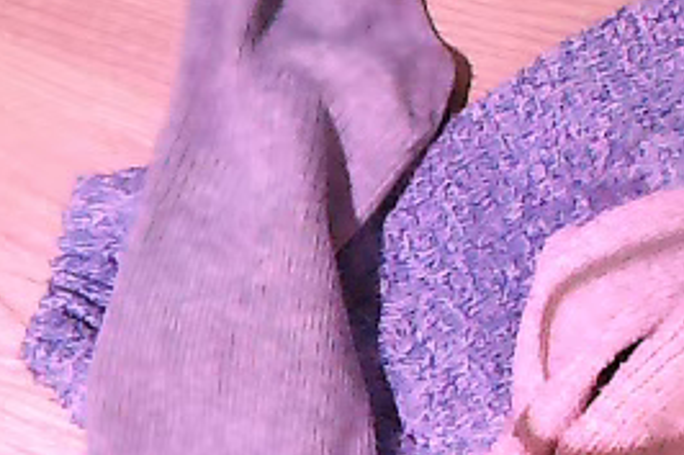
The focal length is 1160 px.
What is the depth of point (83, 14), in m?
0.344
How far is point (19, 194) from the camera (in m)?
0.343
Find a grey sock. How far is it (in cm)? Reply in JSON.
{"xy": [230, 412], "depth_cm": 28.2}
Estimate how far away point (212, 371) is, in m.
0.280
